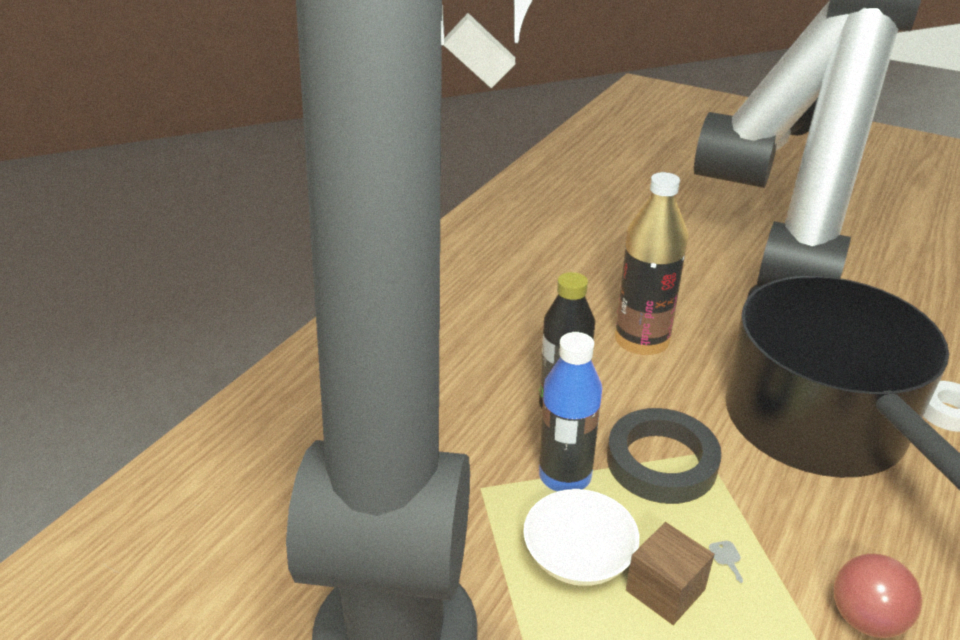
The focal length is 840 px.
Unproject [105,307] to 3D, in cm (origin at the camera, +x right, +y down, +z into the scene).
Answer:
(-117.7, -3.9, 264.0)

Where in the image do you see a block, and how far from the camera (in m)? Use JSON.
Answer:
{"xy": [479, 50], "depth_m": 0.914}

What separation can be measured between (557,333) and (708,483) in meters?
0.209

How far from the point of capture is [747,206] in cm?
130.7

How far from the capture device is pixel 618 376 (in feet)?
3.204

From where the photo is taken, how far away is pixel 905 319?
903 millimetres

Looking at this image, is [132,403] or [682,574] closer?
[682,574]

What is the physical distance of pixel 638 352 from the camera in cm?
100.8

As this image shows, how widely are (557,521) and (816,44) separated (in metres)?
0.603

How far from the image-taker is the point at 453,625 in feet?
2.208

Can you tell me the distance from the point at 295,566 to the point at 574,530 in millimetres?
313

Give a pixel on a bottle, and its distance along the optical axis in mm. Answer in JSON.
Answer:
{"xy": [570, 416], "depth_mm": 771}

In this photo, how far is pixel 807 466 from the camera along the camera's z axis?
0.851 m

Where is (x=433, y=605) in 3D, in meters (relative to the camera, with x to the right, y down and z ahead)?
(-0.035, 0.213, 0.628)

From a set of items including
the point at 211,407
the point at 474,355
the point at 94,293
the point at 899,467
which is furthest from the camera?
the point at 94,293

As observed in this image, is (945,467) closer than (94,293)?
Yes

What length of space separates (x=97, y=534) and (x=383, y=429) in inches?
16.70

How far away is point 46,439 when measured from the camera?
216.8cm

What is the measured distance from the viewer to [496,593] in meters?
0.738
